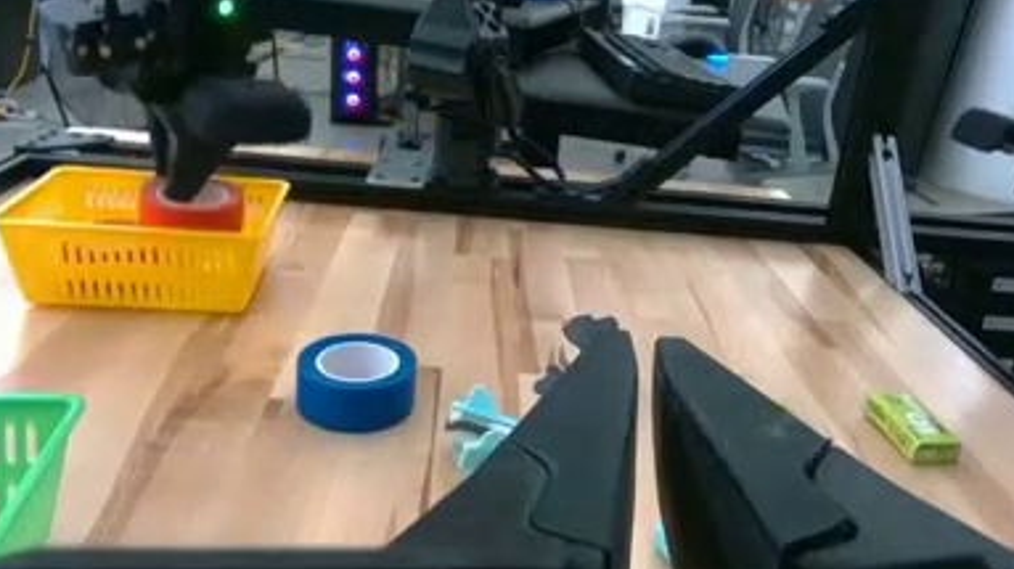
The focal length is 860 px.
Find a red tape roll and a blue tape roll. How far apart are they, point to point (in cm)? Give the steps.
Red tape roll: pixel (215, 213), depth: about 61.3 cm
Blue tape roll: pixel (356, 395), depth: about 48.0 cm
Gap in the image plane: about 17.0 cm
Depth gap = 61.3 - 48.0 = 13.3 cm
Distance = sqrt(gap in the image plane^2 + depth gap^2) = sqrt(17.0^2 + 13.3^2) = 21.6 cm
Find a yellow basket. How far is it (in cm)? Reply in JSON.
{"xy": [91, 263], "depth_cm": 58.2}
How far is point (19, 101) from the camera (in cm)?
359.2
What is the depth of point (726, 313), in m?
0.72
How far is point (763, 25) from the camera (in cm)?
397.1
